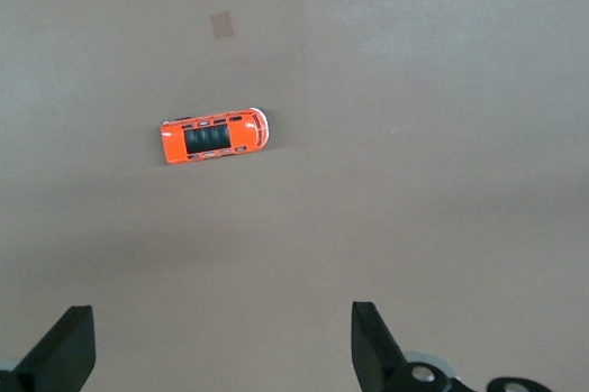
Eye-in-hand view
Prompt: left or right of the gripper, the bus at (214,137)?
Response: left

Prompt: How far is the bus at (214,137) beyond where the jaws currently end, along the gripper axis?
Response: 330 millimeters

